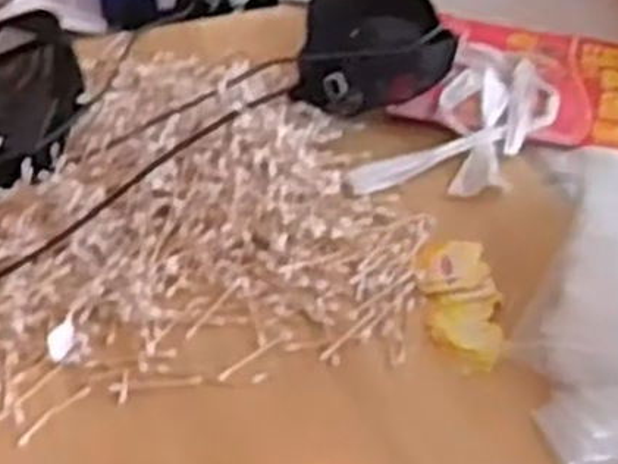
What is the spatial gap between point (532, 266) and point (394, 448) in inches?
8.45

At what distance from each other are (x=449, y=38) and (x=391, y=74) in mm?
95

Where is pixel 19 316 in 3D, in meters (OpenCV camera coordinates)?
(-0.237, 0.069, 0.945)

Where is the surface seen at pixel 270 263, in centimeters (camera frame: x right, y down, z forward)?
(-3.3, 2.8, 99.3)

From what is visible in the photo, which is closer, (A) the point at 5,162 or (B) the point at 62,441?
(B) the point at 62,441

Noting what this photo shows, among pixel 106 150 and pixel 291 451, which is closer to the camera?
pixel 291 451

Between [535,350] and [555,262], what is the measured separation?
3.38 inches

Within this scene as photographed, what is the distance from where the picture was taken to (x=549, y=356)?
91.4 cm

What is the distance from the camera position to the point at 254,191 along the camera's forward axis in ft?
3.325

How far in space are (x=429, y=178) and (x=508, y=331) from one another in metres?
0.207

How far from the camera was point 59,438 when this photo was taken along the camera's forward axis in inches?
34.33

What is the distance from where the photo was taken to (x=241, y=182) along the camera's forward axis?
1.014 metres

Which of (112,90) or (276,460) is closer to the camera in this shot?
(276,460)

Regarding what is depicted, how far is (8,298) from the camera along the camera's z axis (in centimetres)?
95.3

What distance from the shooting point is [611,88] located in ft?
3.820

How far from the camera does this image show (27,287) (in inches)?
37.80

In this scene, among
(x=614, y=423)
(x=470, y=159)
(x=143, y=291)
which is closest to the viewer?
(x=614, y=423)

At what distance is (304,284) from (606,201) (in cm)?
27.3

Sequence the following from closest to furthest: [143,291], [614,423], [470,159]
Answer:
[614,423] → [143,291] → [470,159]

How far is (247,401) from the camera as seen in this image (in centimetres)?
90.9

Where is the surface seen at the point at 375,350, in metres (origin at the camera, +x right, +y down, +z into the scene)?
(0.056, 0.099, 0.939)

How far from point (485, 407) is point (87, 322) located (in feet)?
1.094

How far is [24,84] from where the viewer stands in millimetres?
1103
